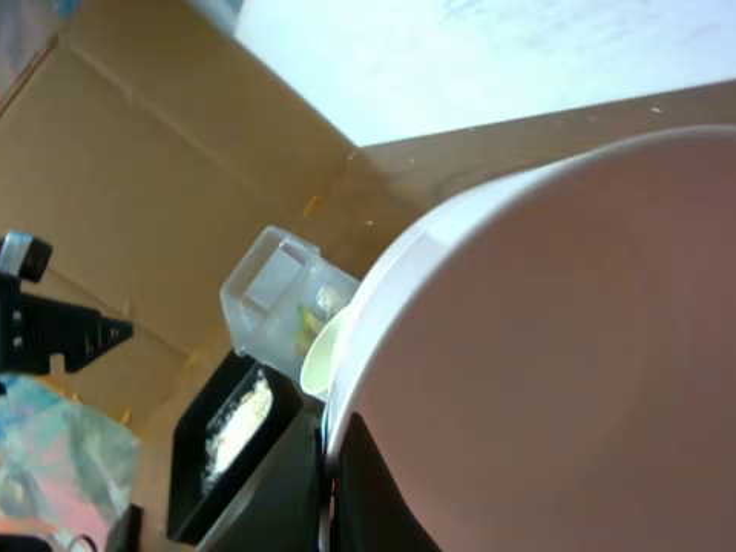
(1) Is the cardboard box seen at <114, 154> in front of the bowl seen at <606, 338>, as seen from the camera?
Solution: Nope.
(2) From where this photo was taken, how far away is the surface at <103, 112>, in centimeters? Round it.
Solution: The depth is 97 cm.
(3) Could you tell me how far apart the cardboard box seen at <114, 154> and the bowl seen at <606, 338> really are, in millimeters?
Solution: ~1075 mm
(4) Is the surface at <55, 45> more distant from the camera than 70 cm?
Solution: Yep.
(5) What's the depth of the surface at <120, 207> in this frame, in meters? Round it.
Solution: 1.01 m, roughly.
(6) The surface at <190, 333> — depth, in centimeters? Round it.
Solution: It's roughly 111 cm from the lens.
